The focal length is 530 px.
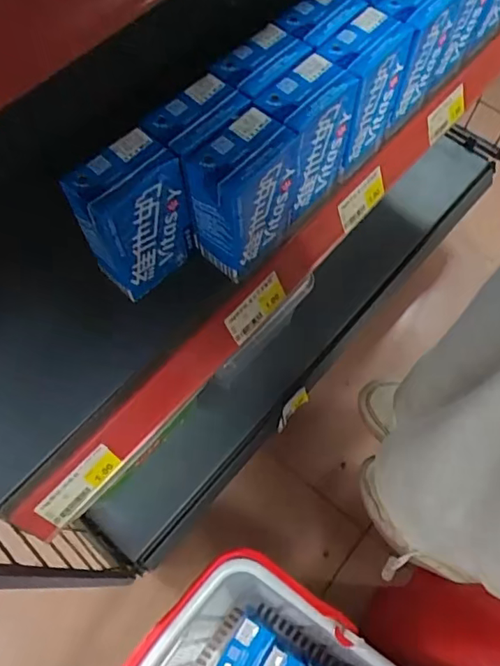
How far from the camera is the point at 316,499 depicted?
0.748m

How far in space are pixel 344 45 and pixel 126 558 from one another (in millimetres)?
530

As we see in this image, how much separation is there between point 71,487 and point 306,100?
1.012 feet

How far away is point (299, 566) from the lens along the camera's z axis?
0.712 meters

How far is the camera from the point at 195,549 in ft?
2.332

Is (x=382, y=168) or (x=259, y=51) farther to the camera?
(x=382, y=168)

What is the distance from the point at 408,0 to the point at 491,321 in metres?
0.240

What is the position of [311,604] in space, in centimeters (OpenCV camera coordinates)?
(5.7, 25.2, 48.8)

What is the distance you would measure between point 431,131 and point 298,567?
0.560 m

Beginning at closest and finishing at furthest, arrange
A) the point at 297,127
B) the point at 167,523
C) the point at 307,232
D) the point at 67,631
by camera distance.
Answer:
the point at 297,127 < the point at 307,232 < the point at 167,523 < the point at 67,631

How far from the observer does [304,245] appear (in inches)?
17.70

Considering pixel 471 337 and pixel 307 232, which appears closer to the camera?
pixel 471 337

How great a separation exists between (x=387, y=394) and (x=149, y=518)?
315 millimetres

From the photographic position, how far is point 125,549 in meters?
0.584

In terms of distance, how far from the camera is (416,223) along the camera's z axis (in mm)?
740

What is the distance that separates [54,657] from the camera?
2.249 ft

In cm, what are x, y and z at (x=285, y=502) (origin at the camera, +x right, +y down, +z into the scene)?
(5.1, 23.9, 74.5)

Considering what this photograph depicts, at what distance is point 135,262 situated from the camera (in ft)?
1.207

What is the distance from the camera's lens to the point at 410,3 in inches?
15.09

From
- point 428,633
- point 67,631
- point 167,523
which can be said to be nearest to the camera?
point 428,633

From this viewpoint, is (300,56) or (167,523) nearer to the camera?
(300,56)

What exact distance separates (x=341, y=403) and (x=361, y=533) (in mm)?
184

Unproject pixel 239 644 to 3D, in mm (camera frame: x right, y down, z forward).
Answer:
(-12, 338, 573)
